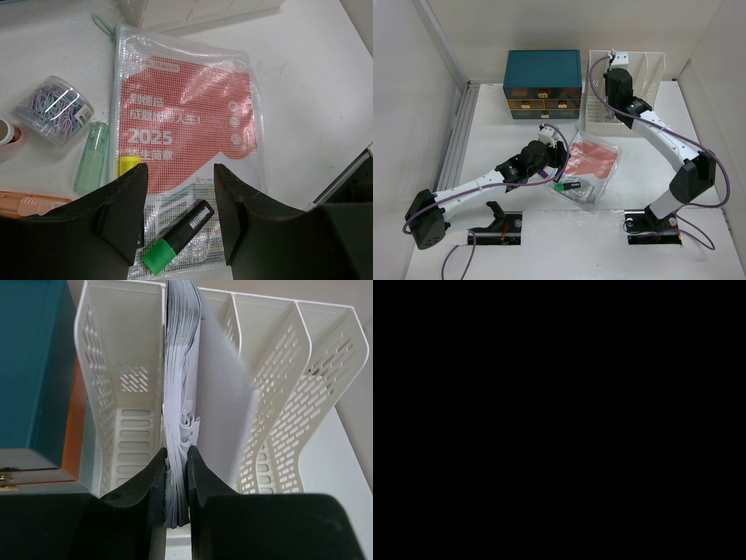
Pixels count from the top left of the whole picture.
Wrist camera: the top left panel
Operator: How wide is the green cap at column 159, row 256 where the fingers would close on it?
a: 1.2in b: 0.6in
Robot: a
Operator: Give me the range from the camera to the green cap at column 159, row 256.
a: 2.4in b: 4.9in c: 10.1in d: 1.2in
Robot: c
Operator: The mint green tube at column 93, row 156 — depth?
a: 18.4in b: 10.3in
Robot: b
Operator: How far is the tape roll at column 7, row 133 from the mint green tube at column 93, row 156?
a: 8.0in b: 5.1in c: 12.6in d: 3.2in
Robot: d
